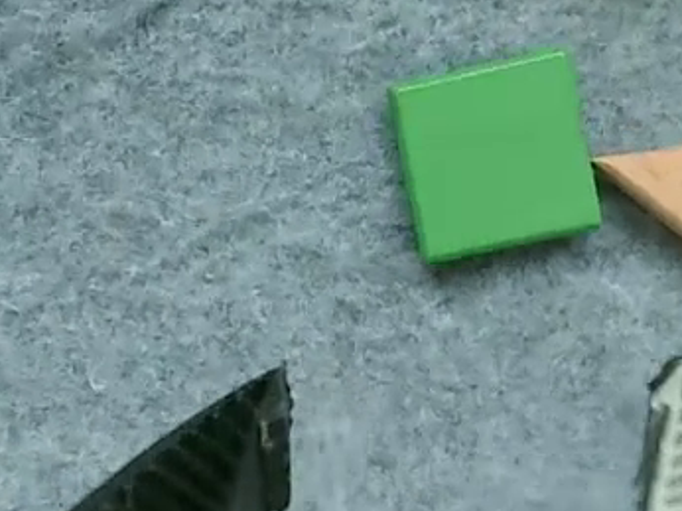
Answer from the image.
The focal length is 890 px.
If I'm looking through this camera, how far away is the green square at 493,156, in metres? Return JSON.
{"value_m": 0.172}
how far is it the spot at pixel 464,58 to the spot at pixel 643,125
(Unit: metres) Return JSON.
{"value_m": 0.038}
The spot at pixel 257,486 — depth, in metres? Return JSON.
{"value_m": 0.115}
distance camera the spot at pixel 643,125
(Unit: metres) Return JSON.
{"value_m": 0.179}
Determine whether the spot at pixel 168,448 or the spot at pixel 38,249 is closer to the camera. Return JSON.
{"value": "spot at pixel 168,448"}
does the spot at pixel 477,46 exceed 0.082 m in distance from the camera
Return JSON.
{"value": true}
